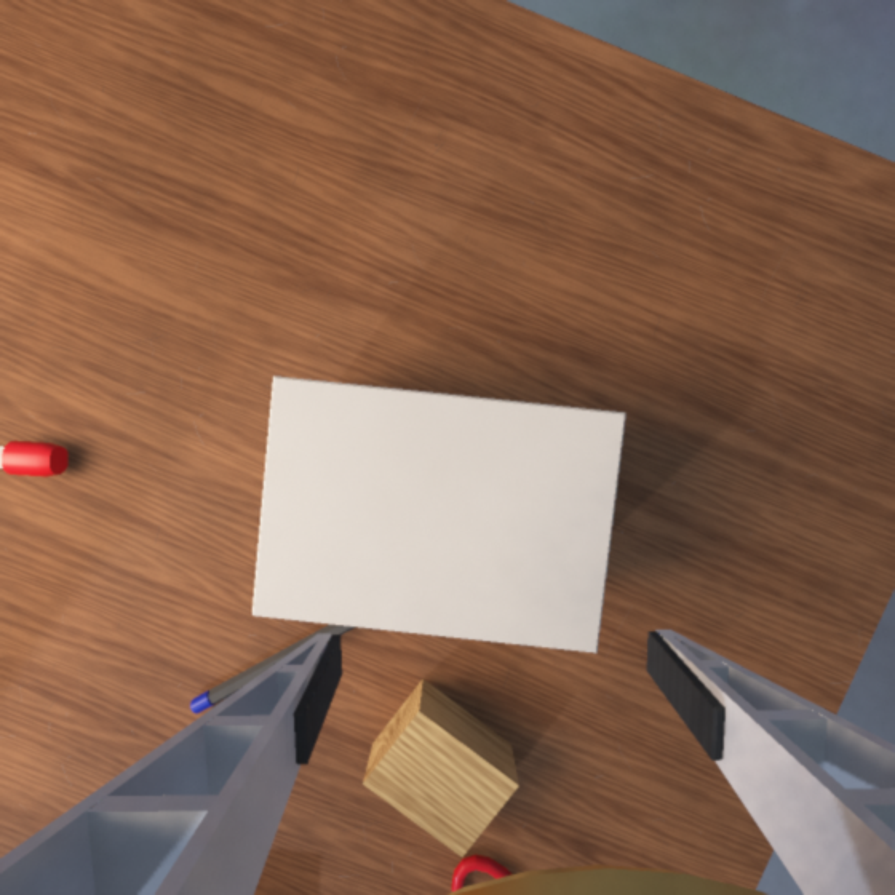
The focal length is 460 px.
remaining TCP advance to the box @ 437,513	2.6 inches
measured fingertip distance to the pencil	7.7 inches
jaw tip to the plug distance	10.4 inches
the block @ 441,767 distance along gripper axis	4.1 inches
